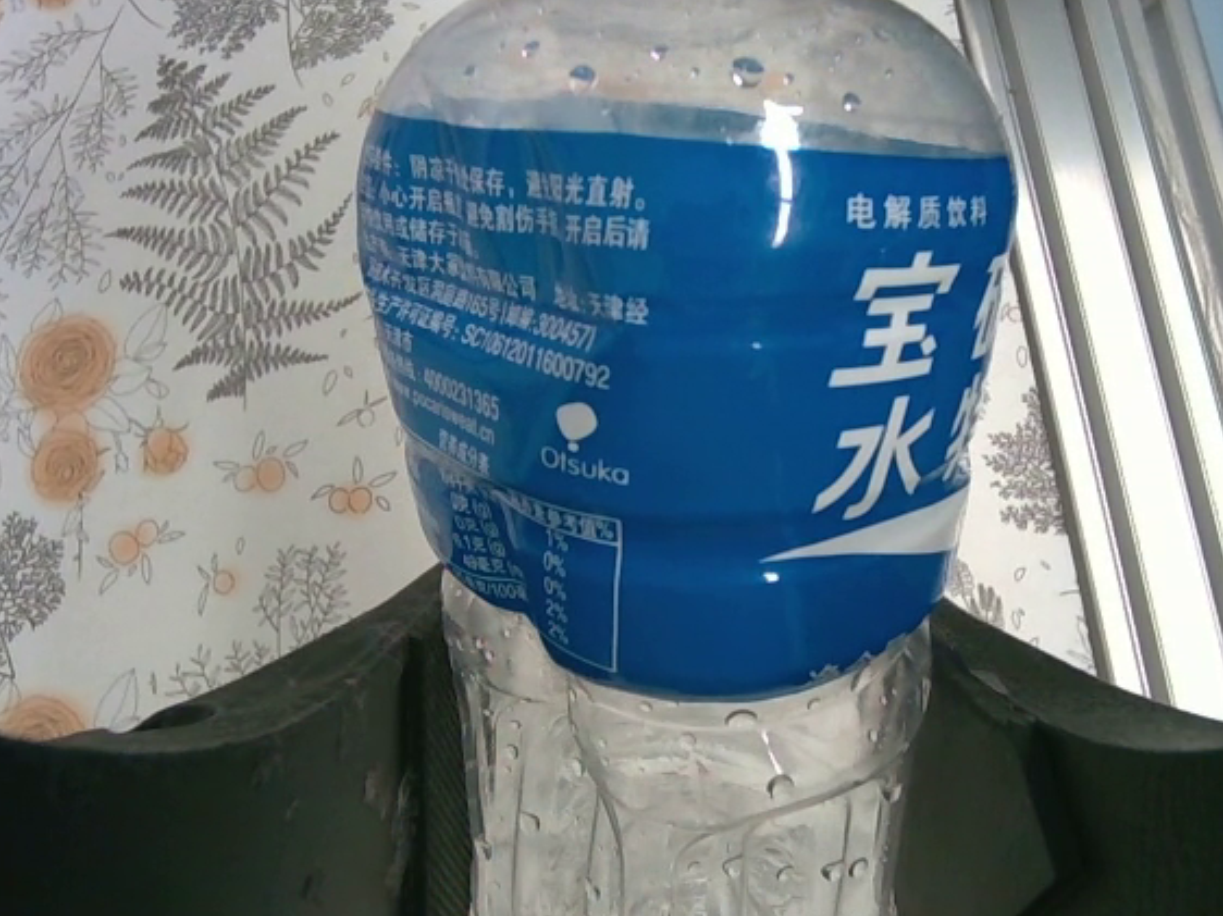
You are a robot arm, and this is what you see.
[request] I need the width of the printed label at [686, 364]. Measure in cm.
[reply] 5.2 cm, roughly.
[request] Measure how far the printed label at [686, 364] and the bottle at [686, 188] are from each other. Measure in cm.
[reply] Close to 1.2 cm.
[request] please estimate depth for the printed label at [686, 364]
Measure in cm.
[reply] 6.0 cm or so.
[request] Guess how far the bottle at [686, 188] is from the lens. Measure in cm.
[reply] I'd say 5.7 cm.
